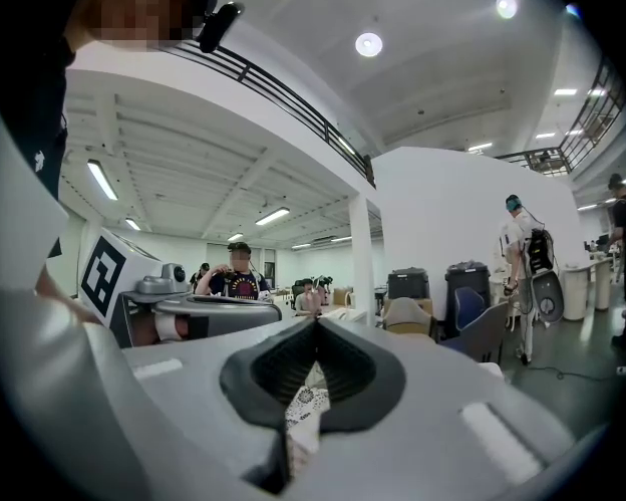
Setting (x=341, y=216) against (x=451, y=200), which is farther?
(x=341, y=216)

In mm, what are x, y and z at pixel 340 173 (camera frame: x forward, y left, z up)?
(1974, -390, 1096)

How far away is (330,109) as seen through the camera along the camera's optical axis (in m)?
3.124

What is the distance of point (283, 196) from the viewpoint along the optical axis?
2.915 metres

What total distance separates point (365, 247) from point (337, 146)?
77.66 inches

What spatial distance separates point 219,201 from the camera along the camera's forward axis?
2.812m

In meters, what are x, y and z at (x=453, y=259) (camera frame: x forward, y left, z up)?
(2.023, -2.407, -0.183)

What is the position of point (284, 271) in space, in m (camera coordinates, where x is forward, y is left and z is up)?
(6.092, 1.164, -0.862)

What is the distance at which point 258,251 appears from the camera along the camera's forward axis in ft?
19.596

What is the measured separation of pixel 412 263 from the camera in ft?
8.286

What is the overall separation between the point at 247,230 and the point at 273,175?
327.8 cm

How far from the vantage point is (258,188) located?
2.516 meters

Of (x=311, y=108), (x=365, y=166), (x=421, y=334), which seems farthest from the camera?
(x=365, y=166)

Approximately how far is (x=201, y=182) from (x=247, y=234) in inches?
133.02

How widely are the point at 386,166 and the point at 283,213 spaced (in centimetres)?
257.4

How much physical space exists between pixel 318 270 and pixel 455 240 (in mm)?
5139

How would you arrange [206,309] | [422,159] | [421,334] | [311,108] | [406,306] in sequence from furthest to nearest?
1. [422,159]
2. [311,108]
3. [406,306]
4. [421,334]
5. [206,309]

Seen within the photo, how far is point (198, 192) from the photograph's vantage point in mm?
2343

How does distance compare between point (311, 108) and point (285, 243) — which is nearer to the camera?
point (311, 108)

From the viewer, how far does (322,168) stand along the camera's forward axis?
1.776m

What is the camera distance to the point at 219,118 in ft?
3.117

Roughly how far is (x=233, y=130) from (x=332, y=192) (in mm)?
2111

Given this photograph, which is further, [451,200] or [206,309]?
[451,200]
